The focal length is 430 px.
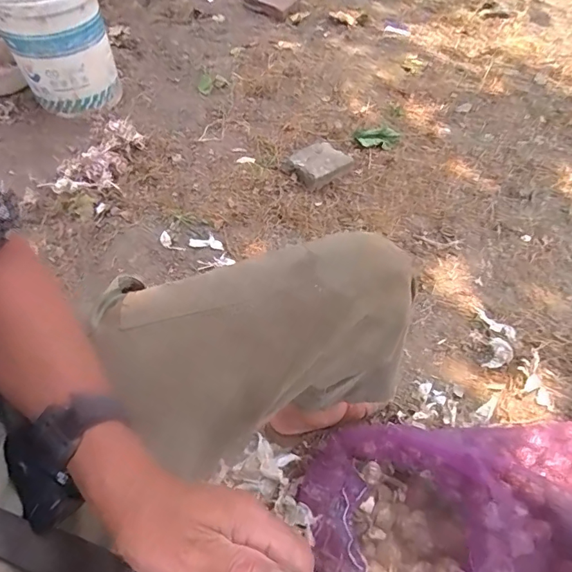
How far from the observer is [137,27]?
5.674ft

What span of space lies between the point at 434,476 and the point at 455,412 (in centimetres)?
15.4

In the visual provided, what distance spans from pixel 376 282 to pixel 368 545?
0.495 meters

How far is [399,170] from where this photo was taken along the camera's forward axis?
1303 mm

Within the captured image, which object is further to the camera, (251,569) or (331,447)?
(331,447)

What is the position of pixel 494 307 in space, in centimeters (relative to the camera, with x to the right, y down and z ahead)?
(48.6, 5.1, 102.0)

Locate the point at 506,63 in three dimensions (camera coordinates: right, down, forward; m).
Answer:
(0.874, -0.882, 1.724)

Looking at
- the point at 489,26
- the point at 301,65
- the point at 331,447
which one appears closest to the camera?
the point at 331,447

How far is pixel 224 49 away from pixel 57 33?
0.687 metres

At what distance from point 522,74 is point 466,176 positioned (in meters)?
0.704

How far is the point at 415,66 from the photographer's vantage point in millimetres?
1649

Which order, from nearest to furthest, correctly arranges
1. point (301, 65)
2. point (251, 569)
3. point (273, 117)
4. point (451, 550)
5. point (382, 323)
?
point (251, 569) → point (382, 323) → point (451, 550) → point (273, 117) → point (301, 65)

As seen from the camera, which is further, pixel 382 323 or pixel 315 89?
pixel 315 89

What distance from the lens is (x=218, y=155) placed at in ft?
4.246

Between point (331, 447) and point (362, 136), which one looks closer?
point (331, 447)

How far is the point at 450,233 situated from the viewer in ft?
3.832

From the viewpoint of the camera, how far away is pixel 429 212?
47.26 inches

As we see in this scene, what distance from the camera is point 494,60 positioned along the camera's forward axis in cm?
173.4

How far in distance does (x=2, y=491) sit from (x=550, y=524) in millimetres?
759

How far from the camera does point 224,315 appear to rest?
37.5 cm

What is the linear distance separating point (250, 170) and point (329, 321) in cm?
97.6

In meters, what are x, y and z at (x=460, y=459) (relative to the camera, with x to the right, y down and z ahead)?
(0.271, 0.269, 0.681)

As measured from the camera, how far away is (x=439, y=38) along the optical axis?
6.020 ft
